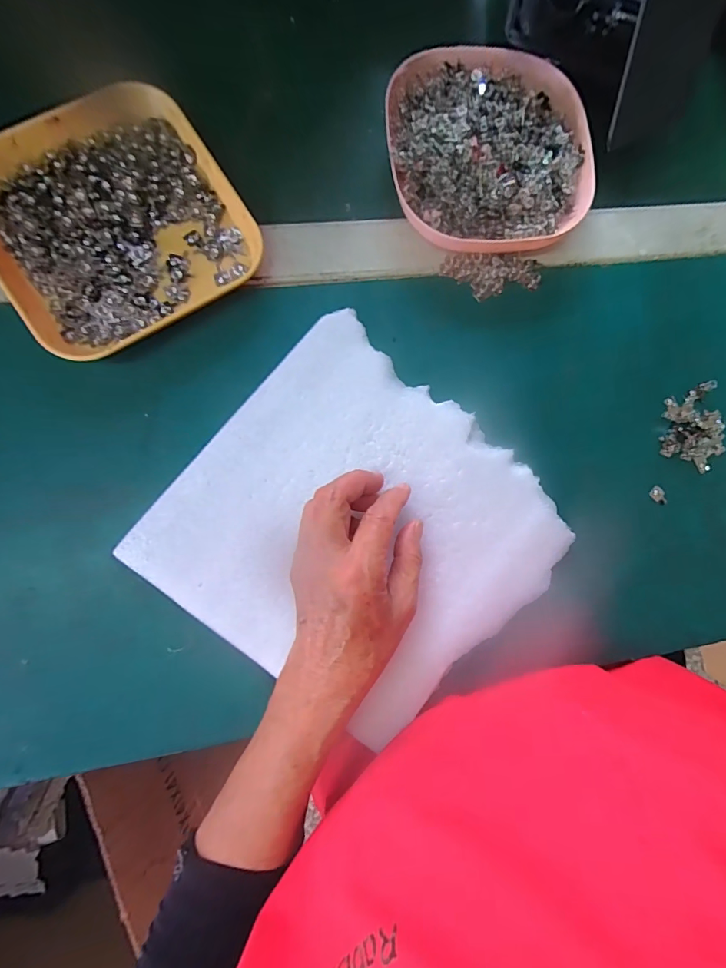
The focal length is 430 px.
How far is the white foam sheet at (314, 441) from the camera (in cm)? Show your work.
Endpoints: (224, 423), (474, 648)
Real span ≈ 22.8 cm
Span in pixels = √((474 - 224)² + (648 - 423)²) = 336 px
Depth = focal length × real span / span in pixels = 430 × 22.8 / 336 = 29.2 cm
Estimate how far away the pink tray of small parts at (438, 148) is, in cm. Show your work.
Endpoints: (388, 152), (593, 152)
Real span ≈ 13.9 cm
Span in pixels = 593 - 388 = 205 px
Depth = focal length × real span / span in pixels = 430 × 13.9 / 205 = 29.2 cm
